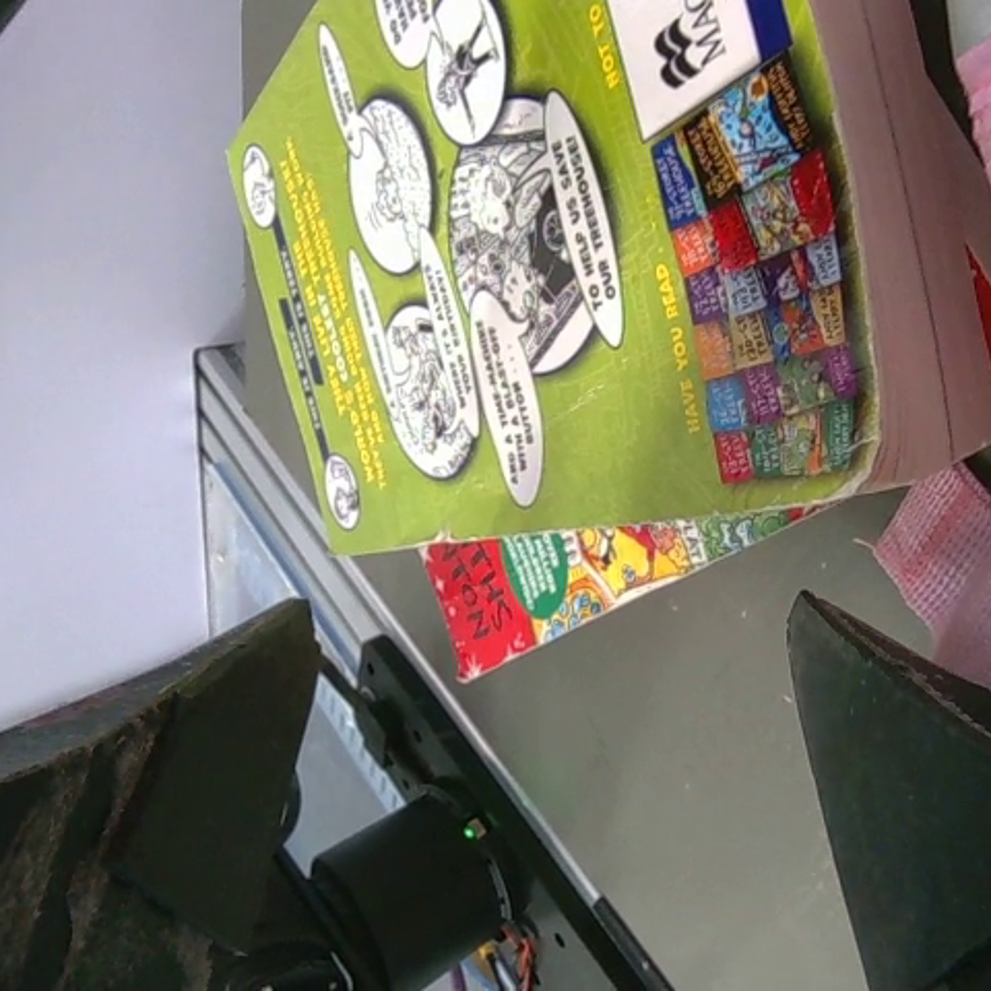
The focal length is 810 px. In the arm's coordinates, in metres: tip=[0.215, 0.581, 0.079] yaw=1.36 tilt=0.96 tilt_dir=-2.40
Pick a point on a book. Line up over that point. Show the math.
Book: pixel (550, 318)
Spot straight below the gripper: (680, 560)
Gap right in the image ≈ -0.013 m
Gap up in the image ≈ 0.051 m
Image right, in the arm's axes = (cos(yaw), sin(yaw)) = (cos(1.36), sin(1.36)) = (0.209, 0.978)
Image up, in the arm's axes = (-sin(yaw), cos(yaw)) = (-0.978, 0.209)
Move = gap right · image right + gap up · image up = -0.013 · (0.209, 0.978) + 0.051 · (-0.978, 0.209) = (-0.053, -0.002) m
Target = tip + move = (0.215, 0.581) + (-0.053, -0.002) = (0.162, 0.579) m
Length of the move = √((-0.053)² + (-0.002)²) = 0.053 m
Lined up before the move (within 0.02 m)? 0.053 ≥ 0.02, so no
